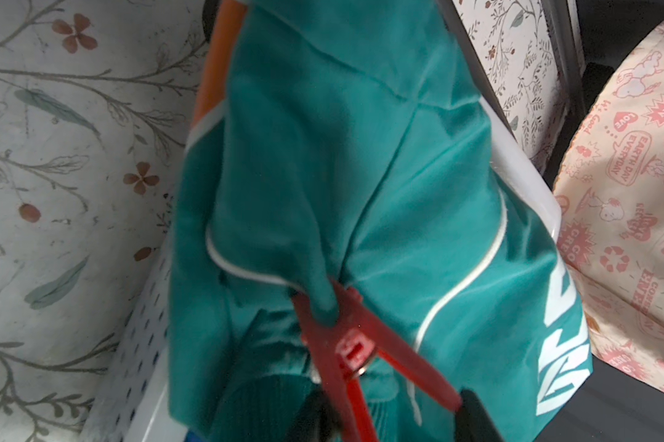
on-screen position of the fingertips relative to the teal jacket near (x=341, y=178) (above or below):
below
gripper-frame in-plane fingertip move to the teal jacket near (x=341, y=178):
0.012 m to the left, 0.042 m up
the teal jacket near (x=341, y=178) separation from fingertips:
0.052 m
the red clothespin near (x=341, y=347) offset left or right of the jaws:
0.010 m to the left
